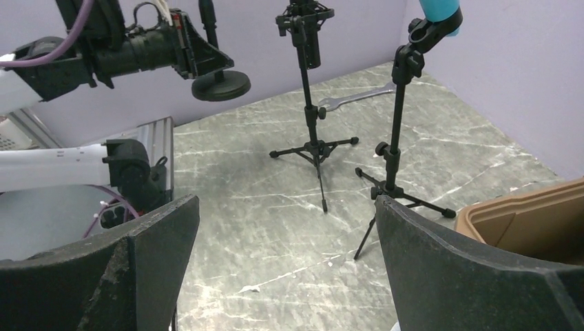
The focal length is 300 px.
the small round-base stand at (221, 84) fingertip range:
0.448 m.
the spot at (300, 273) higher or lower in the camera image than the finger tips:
Lower.
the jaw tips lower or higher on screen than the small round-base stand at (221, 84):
Lower.
